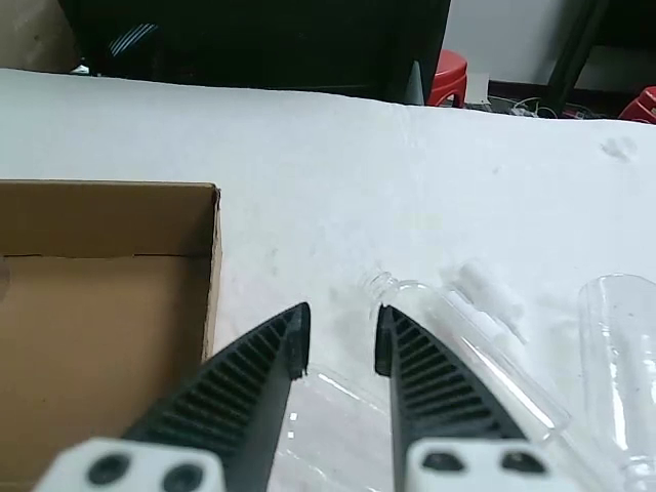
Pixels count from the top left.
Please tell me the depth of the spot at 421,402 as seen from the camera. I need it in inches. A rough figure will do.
4

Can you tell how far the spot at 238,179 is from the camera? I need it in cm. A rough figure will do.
33

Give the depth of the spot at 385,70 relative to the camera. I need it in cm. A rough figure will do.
65

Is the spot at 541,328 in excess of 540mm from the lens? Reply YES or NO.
NO

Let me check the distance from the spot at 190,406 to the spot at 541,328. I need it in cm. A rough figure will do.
23

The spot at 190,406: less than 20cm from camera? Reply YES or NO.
YES

